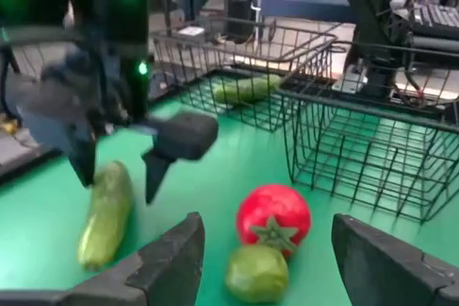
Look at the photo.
object width the yellow-green fruit at (256, 279) = 4.9 cm
object width the tomato at (273, 213) = 6.5 cm
the cucumber at (112, 197) distance from viewpoint = 29.8 cm
